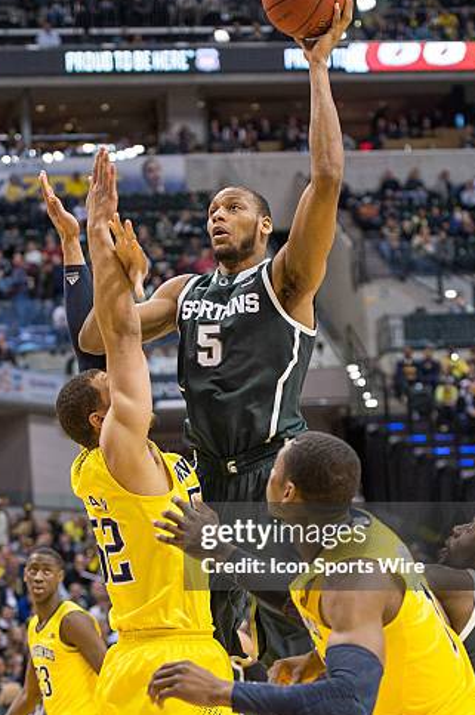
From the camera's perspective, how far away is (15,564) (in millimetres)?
16819

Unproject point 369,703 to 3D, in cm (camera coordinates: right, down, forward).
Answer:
(33, 86, 371)

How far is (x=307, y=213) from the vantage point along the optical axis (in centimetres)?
532

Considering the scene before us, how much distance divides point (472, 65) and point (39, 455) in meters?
13.0

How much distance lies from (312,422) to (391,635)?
19341 millimetres

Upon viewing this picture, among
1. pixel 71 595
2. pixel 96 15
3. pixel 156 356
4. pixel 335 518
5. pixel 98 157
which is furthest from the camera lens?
pixel 96 15

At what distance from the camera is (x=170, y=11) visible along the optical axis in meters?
30.9

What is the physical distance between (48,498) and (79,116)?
12380 mm

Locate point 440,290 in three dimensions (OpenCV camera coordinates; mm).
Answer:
(3285, -1079, 24438)

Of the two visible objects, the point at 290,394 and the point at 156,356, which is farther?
the point at 156,356

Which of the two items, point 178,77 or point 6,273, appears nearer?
point 6,273

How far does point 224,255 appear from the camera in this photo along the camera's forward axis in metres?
5.70

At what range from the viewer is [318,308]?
27688 mm

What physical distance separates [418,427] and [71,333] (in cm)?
1309

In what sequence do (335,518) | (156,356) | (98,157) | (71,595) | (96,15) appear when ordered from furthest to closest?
(96,15), (156,356), (71,595), (98,157), (335,518)

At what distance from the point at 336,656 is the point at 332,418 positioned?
1949cm

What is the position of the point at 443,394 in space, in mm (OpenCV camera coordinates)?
(2753, 495, 20153)

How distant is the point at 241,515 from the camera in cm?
517

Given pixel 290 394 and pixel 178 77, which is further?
pixel 178 77

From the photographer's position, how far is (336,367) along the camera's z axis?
77.5ft

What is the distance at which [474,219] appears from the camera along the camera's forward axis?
1094 inches

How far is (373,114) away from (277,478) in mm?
30931

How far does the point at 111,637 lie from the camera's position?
1379 centimetres
